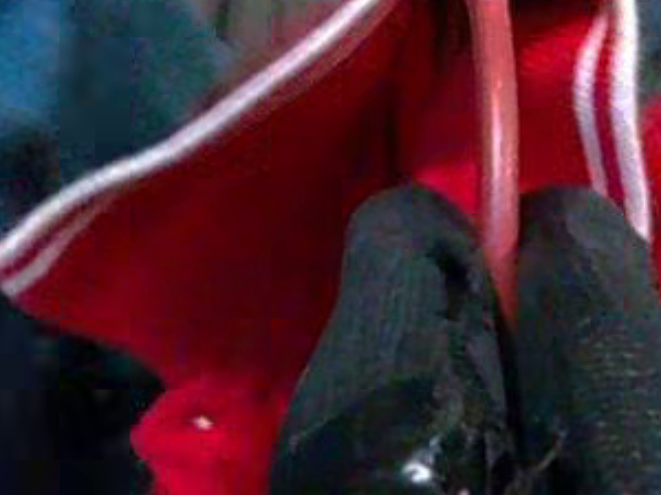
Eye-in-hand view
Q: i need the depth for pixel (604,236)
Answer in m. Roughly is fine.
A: 0.08 m
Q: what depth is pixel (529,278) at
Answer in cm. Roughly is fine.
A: 8 cm
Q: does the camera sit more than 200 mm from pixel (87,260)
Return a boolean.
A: false
